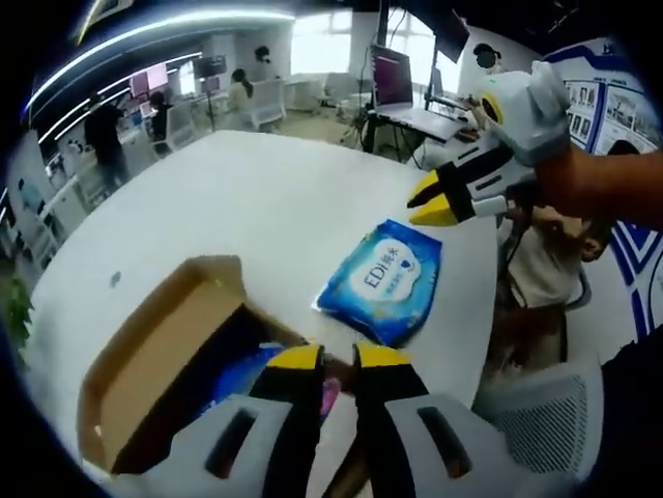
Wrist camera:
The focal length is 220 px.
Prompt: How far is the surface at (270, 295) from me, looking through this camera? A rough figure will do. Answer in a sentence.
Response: The distance between the lens and the surface at (270, 295) is 28 centimetres.

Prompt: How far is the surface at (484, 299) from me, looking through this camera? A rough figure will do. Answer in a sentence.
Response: The picture puts the surface at (484, 299) at a depth of 28 centimetres.

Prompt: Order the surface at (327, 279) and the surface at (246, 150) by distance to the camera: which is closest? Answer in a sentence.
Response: Looking at the surface at (327, 279) and the surface at (246, 150), the camera sits closer to the surface at (327, 279).

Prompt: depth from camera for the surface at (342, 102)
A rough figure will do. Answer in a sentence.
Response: Seen from the camera, the surface at (342, 102) lies at a depth of 198 centimetres.

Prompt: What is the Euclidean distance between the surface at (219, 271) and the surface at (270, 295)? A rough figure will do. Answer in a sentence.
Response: Measured point to point, the surface at (219, 271) and the surface at (270, 295) are 9 centimetres apart.

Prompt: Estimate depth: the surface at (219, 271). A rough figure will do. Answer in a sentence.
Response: The distance between the lens and the surface at (219, 271) is 21 centimetres.

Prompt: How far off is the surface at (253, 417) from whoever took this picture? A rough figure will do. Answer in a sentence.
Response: The range from the camera to the surface at (253, 417) is 5 centimetres.

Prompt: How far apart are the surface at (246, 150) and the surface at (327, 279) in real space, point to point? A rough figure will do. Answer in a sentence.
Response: As the crow flies, the surface at (246, 150) to the surface at (327, 279) is 57 centimetres.

